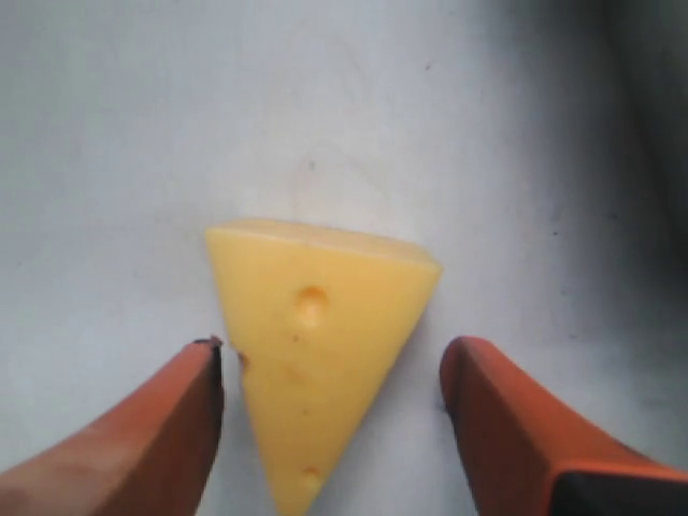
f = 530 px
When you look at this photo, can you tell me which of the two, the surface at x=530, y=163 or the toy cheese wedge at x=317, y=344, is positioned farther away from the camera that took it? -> the surface at x=530, y=163
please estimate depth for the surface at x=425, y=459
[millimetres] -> 152 millimetres
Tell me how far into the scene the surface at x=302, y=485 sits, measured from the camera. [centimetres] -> 11.7 centimetres
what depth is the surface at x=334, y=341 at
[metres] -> 0.111 metres
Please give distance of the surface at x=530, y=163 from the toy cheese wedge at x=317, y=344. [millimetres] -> 74 millimetres
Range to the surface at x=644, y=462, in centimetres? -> 7.3 centimetres
